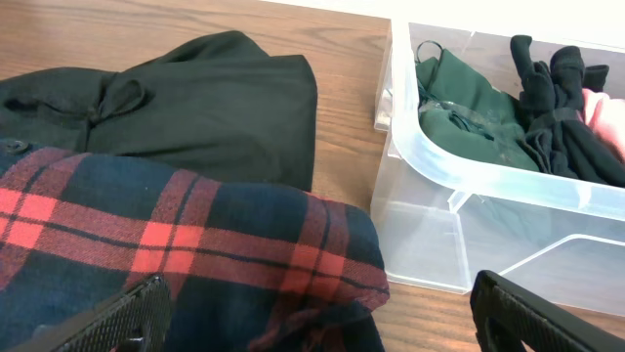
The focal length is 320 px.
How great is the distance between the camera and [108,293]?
0.523 feet

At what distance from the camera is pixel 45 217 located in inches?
6.58

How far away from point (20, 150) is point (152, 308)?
0.531 feet

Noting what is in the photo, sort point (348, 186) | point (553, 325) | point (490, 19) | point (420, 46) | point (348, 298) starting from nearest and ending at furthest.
point (553, 325), point (348, 298), point (348, 186), point (420, 46), point (490, 19)

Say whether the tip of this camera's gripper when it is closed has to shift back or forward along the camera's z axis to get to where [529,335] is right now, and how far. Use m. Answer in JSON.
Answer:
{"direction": "back", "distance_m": 0.026}

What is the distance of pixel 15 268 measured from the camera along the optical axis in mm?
160

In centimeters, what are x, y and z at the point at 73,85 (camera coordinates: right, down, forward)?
(-20.3, -7.7, 26.4)

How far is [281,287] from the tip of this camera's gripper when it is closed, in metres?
0.075

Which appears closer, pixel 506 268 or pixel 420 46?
pixel 506 268

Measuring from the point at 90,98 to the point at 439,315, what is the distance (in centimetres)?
31.3

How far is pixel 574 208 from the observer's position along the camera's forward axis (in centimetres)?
12.4

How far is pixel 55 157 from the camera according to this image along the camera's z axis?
180mm

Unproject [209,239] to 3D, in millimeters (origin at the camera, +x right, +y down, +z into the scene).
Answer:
(-57, 34, 171)

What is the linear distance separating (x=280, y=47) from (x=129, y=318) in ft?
1.392

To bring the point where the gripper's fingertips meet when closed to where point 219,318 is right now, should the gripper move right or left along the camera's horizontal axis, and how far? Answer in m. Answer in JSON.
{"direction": "left", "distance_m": 0.046}

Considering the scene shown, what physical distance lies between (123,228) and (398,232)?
0.498 ft

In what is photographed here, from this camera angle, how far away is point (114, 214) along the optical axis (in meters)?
0.170

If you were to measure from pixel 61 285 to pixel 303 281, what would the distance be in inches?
4.83

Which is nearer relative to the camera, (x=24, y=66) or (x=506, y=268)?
(x=506, y=268)

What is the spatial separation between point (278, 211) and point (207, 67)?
18.3 centimetres

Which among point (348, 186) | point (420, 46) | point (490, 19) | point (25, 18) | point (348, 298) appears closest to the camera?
point (348, 298)

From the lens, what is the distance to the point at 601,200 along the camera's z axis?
0.124 meters

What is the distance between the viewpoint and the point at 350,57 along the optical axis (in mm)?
443

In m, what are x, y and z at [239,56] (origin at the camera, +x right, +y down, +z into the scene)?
(-0.078, -0.125, 0.328)

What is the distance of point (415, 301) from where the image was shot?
0.224 meters

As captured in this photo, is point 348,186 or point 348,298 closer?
point 348,298

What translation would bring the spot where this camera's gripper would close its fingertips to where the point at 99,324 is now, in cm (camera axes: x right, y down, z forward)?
(-4.4, -0.3, -2.9)
